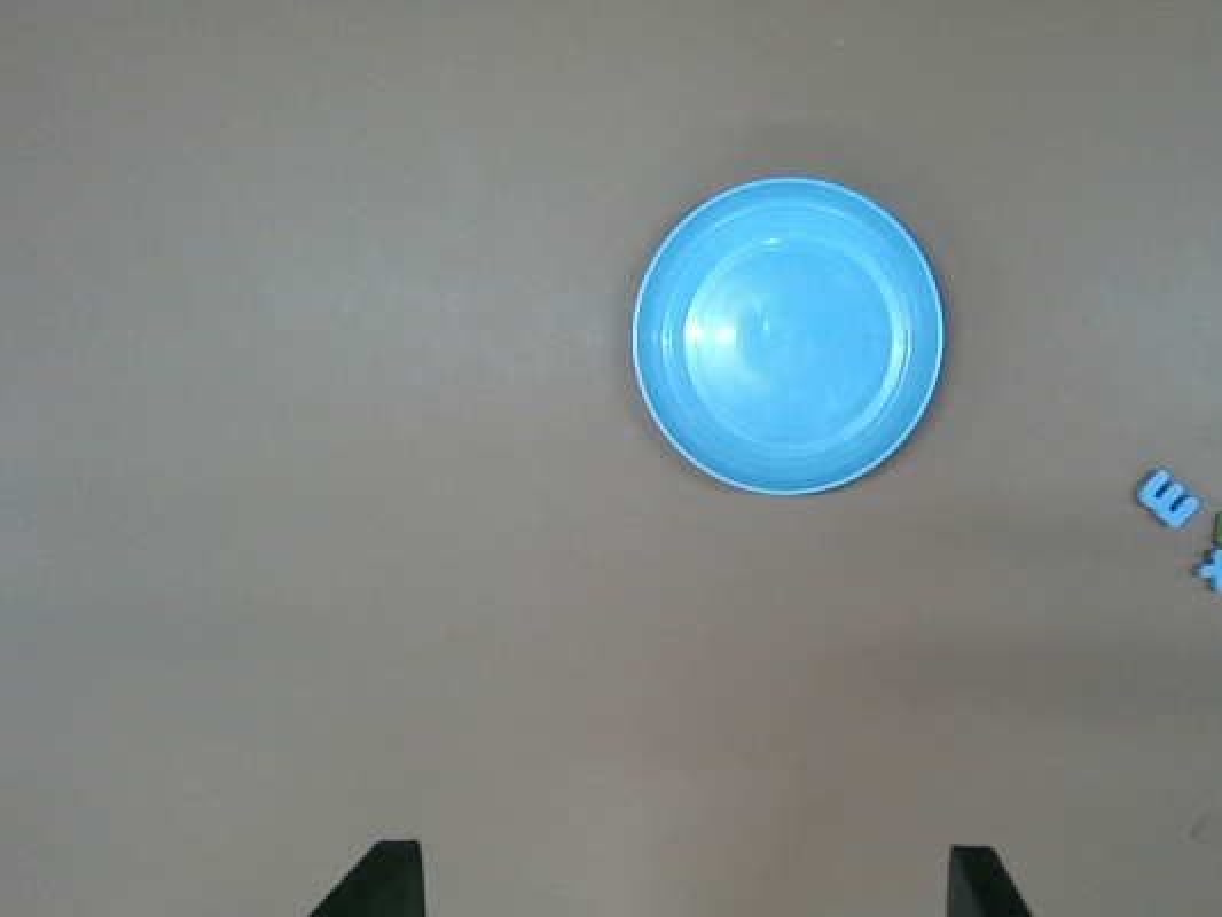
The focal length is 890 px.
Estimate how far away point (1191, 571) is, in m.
0.608
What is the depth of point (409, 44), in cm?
56.9
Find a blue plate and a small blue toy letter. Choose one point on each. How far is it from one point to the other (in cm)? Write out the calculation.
Blue plate: at (787, 326), depth ≈ 58.5 cm
Small blue toy letter: at (1170, 503), depth ≈ 59.6 cm
Gap in the image plane ≈ 28.3 cm
Depth gap = 59.6 - 58.5 = 1.1 cm
Total distance = √(gap in the image plane² + depth gap²) = √(28.3² + 1.1²) = 28.3 cm
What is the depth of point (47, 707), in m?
0.663
